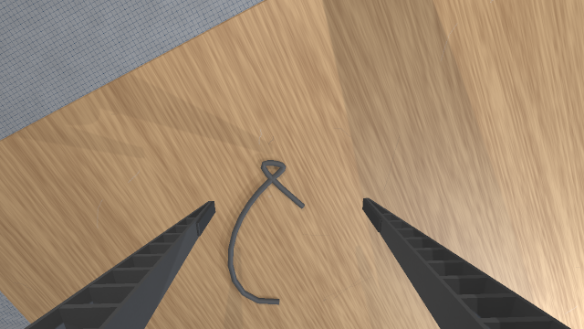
Query: what's the in-plane offset to the surface at (245, 87) from the tool tip's line
I need it in mm.
Result: left: 41 mm; up: 87 mm
Query: If the end effector should aim straight at the surface at (578, 119), what in-plane move is needed in mm?
Result: right: 302 mm; up: 56 mm
Query: The surface at (336, 131) - right of the hand or not?
Result: yes
Query: Vertical misalignment, gripper frame, to the surface at (336, 131): how much and which way in mm?
Result: up: 45 mm
Query: Forward distance along the tool axis, fingertips to the surface at (578, 119) in mm?
Result: 81 mm
